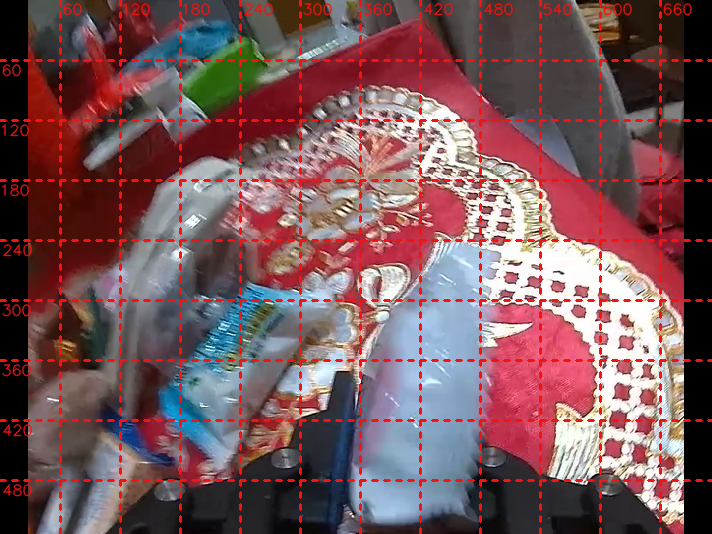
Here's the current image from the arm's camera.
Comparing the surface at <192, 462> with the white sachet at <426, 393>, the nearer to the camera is the white sachet at <426, 393>.
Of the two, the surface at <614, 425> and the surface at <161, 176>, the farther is the surface at <161, 176>.
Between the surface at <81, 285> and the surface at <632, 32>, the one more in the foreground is the surface at <81, 285>.
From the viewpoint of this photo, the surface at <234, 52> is 49.2 cm away.
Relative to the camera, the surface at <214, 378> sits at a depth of 14.1 cm.
